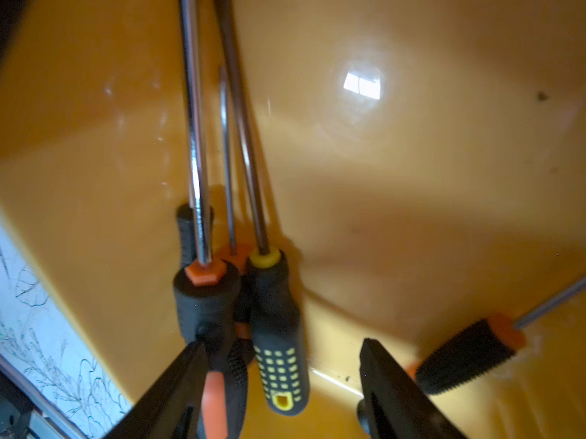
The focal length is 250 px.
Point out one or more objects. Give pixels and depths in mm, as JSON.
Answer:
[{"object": "yellow-collared screwdriver", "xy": [275, 323], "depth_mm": 108}, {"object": "orange-collared screwdriver", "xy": [206, 300], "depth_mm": 90}, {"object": "lone screwdriver", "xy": [469, 353], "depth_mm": 101}]

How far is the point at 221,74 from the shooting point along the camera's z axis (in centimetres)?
8.3

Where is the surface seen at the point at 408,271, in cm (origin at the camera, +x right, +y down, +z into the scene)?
(4.6, 1.9, 10.1)

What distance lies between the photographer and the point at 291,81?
0.253 ft

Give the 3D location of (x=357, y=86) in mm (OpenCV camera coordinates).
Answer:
(19, -37, 73)

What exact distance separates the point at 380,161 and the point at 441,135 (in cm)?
1.8

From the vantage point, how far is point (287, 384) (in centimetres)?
11.9

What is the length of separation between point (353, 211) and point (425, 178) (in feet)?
0.084

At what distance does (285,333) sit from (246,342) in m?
0.023

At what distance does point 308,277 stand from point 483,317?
2.74 inches

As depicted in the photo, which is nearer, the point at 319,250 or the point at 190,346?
the point at 190,346

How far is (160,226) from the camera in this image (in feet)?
0.309

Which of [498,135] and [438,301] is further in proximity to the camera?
[438,301]

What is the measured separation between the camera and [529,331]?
0.315ft

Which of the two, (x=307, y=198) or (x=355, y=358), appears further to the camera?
(x=355, y=358)

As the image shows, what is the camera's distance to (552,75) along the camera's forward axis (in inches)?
2.44

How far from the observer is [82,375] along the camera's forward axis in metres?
0.217

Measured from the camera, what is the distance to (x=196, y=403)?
8.6 centimetres
